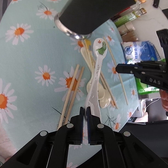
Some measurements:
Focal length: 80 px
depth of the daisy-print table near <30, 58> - 12 cm
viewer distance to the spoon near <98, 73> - 12 cm
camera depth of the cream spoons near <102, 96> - 19 cm
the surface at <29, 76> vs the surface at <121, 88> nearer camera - the surface at <29, 76>
